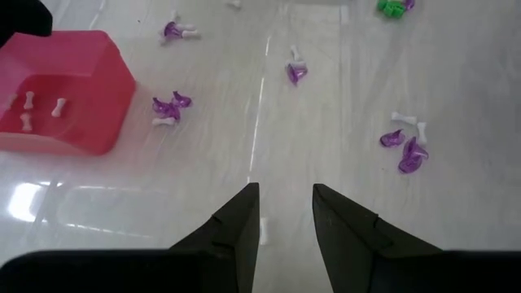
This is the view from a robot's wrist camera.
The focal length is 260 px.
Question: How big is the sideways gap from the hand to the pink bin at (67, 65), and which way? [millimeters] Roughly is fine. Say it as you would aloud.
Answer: two hundred fifty-five millimetres to the left

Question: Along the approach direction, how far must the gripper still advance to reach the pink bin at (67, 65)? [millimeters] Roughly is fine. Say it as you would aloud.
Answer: two hundred forty-five millimetres

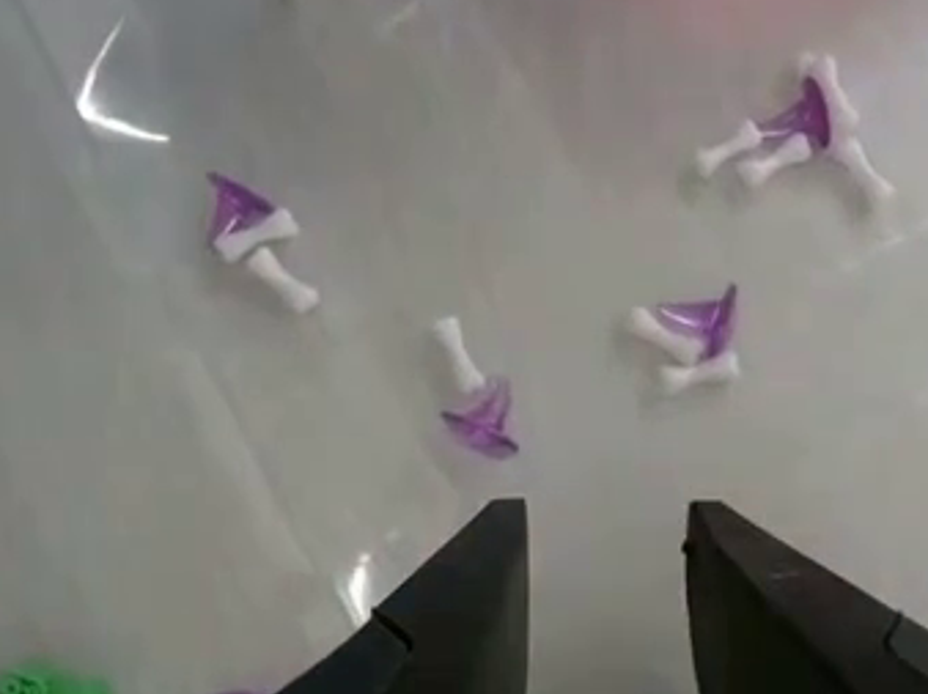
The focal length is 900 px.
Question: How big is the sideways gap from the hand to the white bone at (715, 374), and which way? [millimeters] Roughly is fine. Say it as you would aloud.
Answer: forty-one millimetres to the right

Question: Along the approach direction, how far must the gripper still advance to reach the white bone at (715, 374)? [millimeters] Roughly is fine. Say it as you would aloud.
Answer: one hundred fifty-eight millimetres

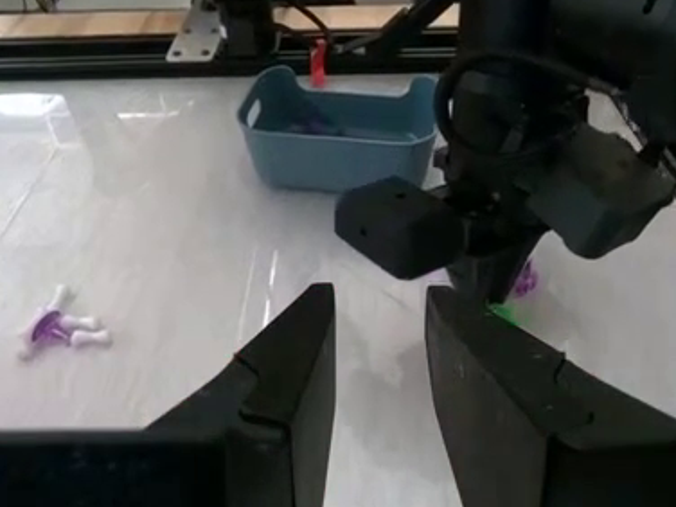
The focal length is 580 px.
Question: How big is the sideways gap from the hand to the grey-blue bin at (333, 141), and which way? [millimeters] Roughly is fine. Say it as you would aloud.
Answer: eight millimetres to the left

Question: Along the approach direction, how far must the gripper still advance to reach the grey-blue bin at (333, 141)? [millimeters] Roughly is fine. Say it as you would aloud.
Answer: three hundred twelve millimetres

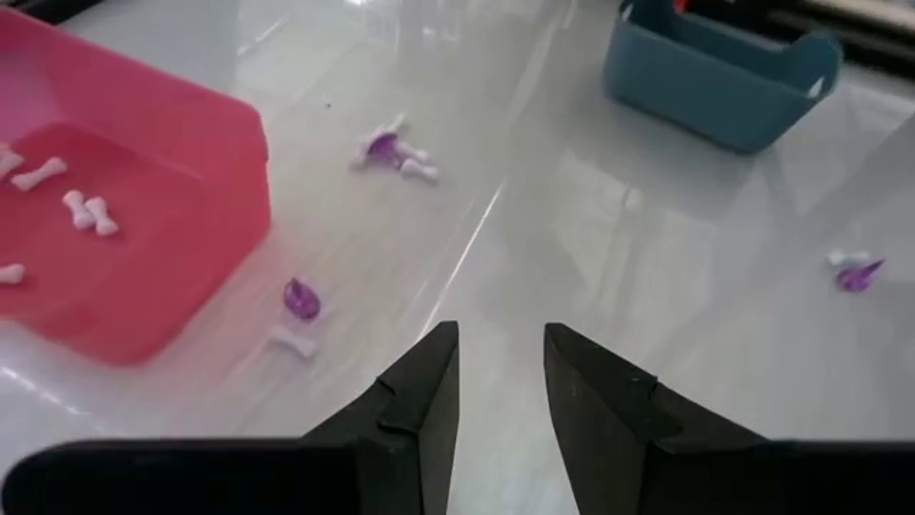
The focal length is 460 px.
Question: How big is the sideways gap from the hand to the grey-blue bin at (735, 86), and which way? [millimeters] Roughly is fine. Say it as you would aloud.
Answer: one hundred seventy-one millimetres to the right

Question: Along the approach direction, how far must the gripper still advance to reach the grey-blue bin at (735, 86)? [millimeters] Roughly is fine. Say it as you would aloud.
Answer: two hundred thirty-one millimetres

